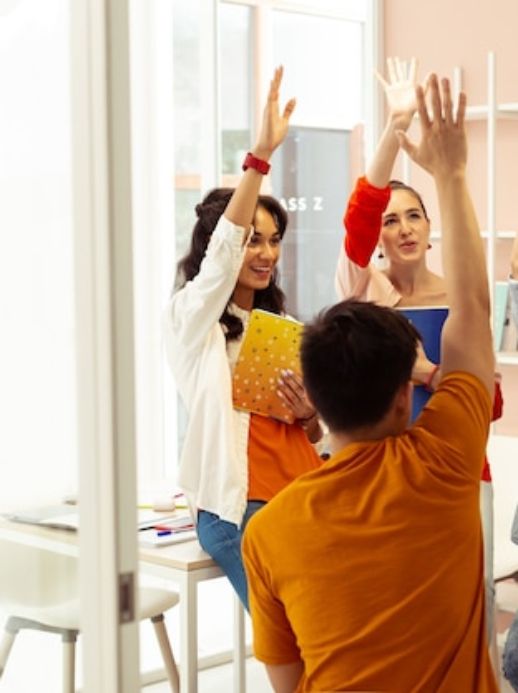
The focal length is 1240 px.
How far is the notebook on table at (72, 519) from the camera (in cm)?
185.6
